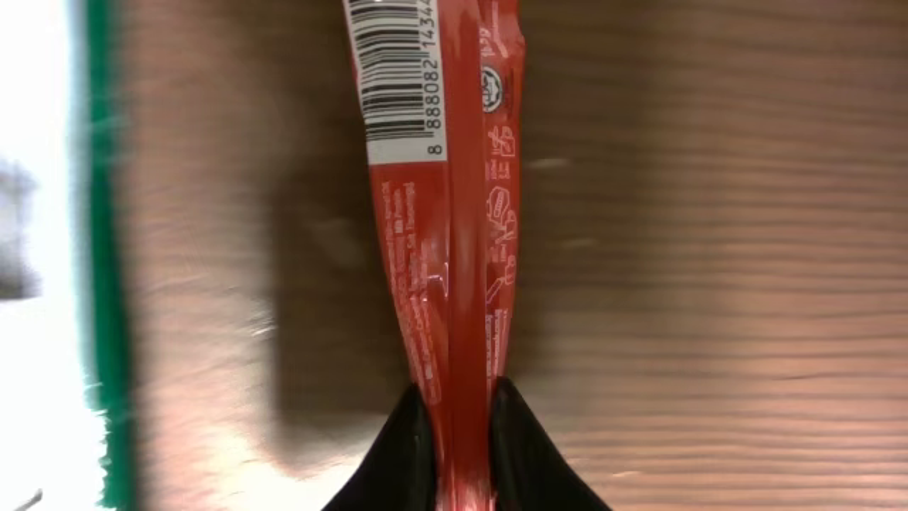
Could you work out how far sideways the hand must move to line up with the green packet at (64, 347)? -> About 75mm to the left, I think.
